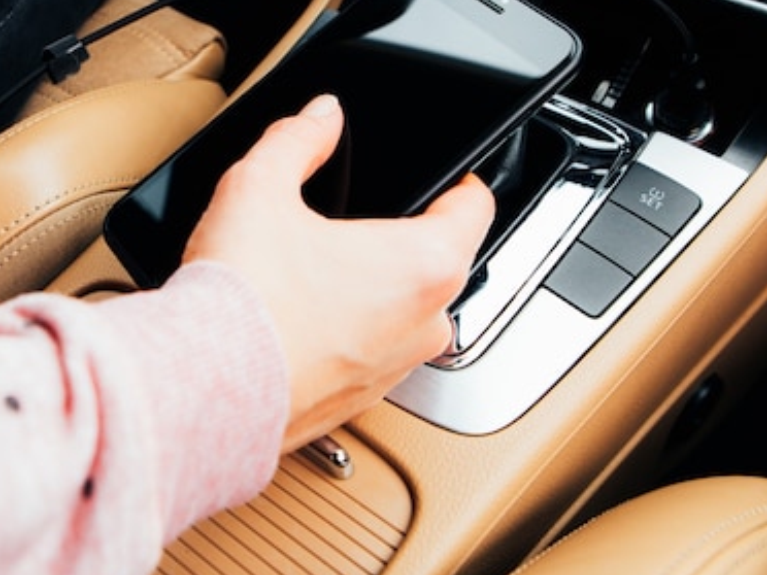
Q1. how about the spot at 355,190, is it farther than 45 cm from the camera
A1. no

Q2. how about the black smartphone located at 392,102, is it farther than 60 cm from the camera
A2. no

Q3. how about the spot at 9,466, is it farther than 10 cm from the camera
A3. yes

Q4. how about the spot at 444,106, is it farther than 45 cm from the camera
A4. no

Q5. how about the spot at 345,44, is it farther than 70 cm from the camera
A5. no

